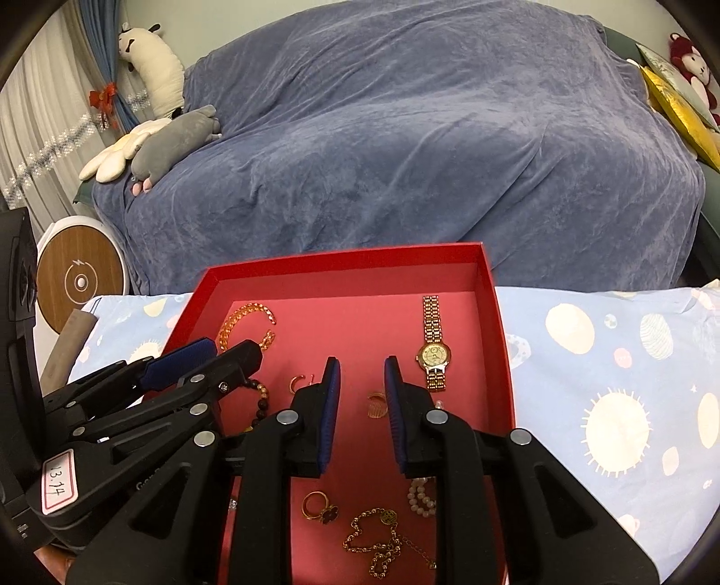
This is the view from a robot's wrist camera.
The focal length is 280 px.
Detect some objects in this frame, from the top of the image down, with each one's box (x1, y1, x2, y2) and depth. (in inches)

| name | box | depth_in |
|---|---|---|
| gray plush toy | [131, 105, 220, 196] | 32.1 |
| red box | [165, 243, 514, 585] | 8.8 |
| gold wristwatch | [416, 296, 451, 392] | 6.9 |
| gold ring | [368, 392, 388, 419] | 6.6 |
| pearl bracelet | [407, 477, 436, 518] | 4.7 |
| gold ring | [302, 491, 339, 524] | 4.9 |

